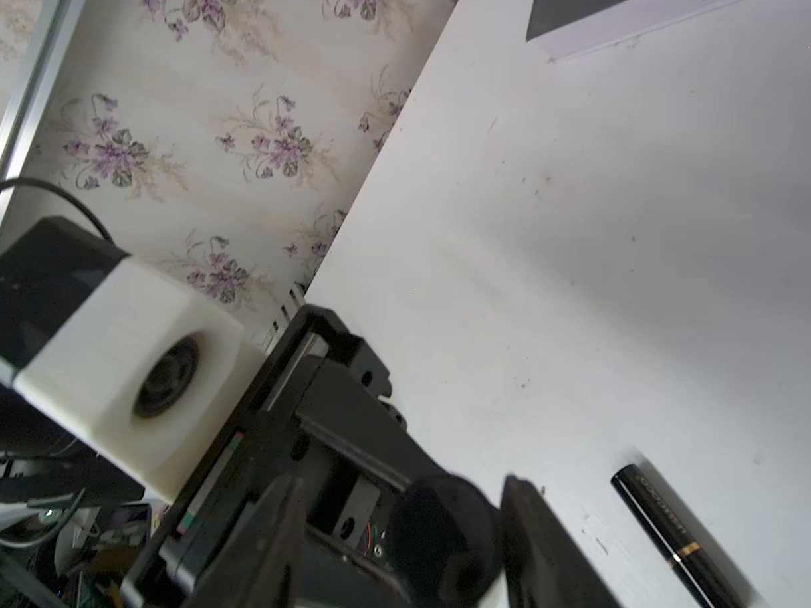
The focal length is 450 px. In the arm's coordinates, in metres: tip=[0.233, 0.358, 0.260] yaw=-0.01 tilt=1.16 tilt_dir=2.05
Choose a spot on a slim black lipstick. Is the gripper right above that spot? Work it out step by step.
Slim black lipstick: pixel (688, 559)
Going straight down, the gripper lands at: (731, 502)
Error right in the picture: about -0.024 m
Error up in the picture: about -0.026 m
Picture right, in the arm's axes = (cos(yaw), sin(yaw)) = (cos(-0.01), sin(-0.01)) = (1.000, -0.010)
Picture up, in the arm's axes = (-sin(yaw), cos(yaw)) = (0.010, 1.000)
Move = error right * picture right + error up * picture up = -0.024 * (1.000, -0.010) + (-0.026) * (0.010, 1.000) = (-0.024, -0.026) m
Target = tip + move = (0.233, 0.358) + (-0.024, -0.026) = (0.209, 0.332) m
Length of the move = sqrt((-0.024)^2 + (-0.026)^2) = 0.035 m
Lined up (within 0.02 m)? 0.035 >= 0.02, so no
